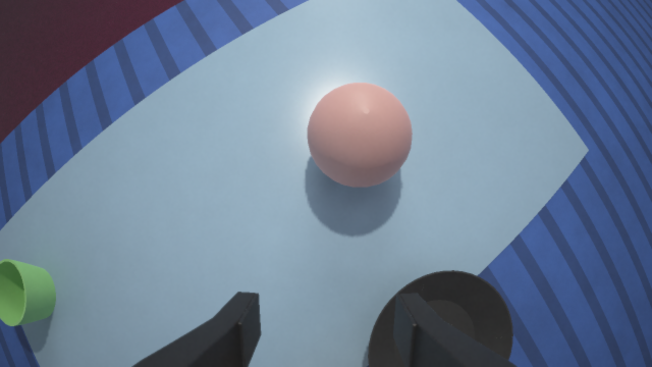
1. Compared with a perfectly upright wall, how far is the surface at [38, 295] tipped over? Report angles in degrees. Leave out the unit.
6
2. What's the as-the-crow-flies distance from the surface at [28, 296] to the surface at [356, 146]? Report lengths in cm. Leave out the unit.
26.6
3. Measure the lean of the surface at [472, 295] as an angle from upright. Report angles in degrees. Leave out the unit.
44
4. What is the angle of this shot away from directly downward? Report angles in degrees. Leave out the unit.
15
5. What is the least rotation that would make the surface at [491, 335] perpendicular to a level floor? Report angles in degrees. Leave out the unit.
44
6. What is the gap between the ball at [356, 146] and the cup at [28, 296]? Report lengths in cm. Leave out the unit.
24.2
